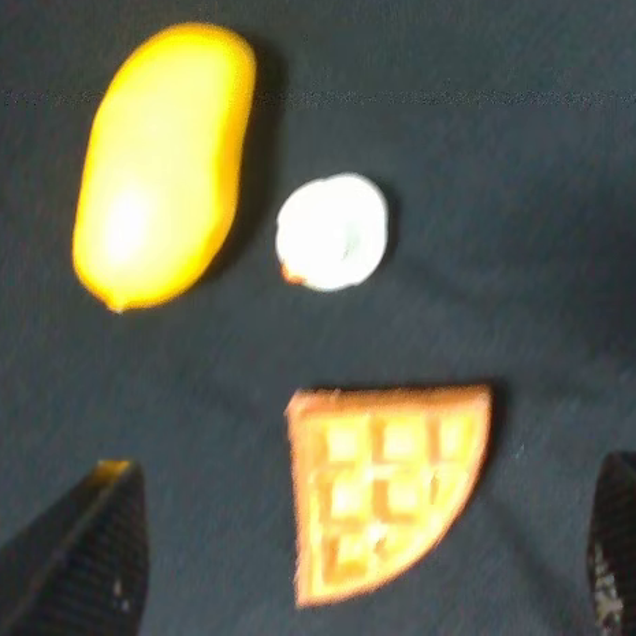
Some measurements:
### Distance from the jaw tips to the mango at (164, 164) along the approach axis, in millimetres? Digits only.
213

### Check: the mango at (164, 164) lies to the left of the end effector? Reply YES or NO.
YES

